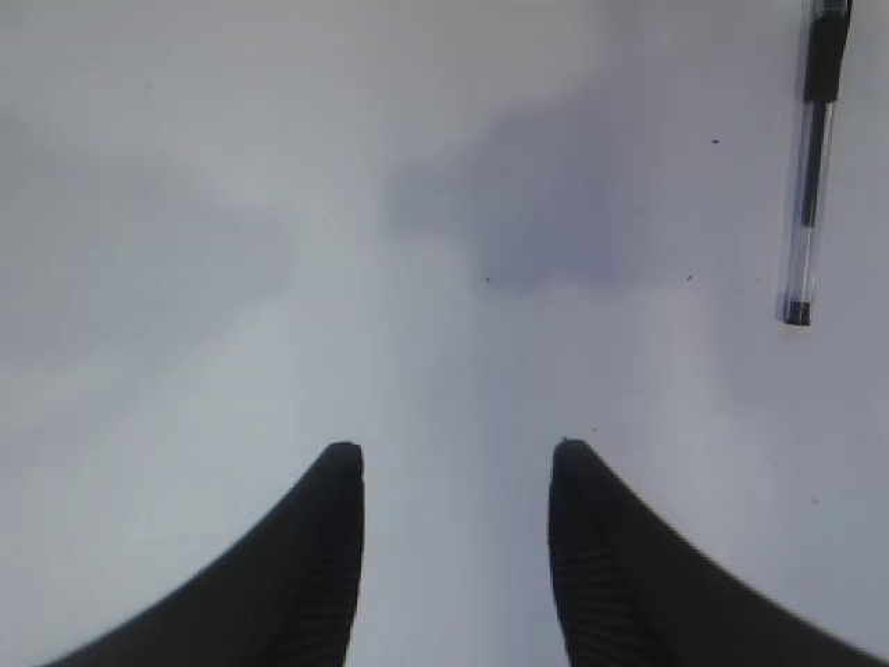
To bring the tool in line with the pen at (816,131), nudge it right.
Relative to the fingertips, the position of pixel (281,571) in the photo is lower.
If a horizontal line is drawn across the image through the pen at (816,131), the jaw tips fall below it.
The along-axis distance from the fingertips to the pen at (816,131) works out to 16.7 cm.
